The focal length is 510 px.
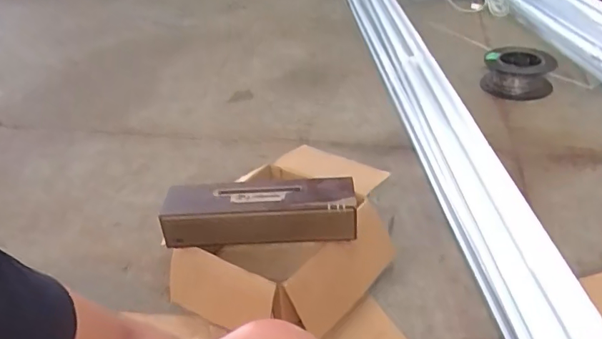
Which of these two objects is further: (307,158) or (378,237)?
(307,158)

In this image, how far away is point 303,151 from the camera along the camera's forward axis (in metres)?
1.305

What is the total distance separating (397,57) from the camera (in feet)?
6.477

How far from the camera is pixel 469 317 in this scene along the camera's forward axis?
98.5 centimetres

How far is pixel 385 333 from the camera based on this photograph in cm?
99.9

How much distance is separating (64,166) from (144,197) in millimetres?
525

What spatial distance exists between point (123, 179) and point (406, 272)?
0.990 meters

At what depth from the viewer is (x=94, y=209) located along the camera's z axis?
61.34 inches

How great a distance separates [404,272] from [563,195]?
0.499 m

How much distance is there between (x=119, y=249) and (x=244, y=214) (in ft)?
1.630

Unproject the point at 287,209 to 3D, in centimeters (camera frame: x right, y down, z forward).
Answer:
(-2.7, 7.8, 100.0)

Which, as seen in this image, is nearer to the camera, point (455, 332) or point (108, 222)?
point (455, 332)

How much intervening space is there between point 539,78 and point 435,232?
93.4cm

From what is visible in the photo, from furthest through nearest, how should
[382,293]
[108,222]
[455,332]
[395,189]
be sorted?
[108,222], [395,189], [382,293], [455,332]

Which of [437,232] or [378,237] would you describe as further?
[437,232]

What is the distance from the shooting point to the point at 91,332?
0.368m

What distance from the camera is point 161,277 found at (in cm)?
120.3

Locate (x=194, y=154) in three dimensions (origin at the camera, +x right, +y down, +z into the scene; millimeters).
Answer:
(-346, -50, 1651)

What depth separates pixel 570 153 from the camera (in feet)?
4.747

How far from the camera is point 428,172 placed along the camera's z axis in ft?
4.217

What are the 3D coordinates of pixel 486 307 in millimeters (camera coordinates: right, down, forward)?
(355, 263, 971)

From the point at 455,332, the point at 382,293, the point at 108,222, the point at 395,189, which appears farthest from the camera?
the point at 108,222

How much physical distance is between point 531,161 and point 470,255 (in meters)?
0.581
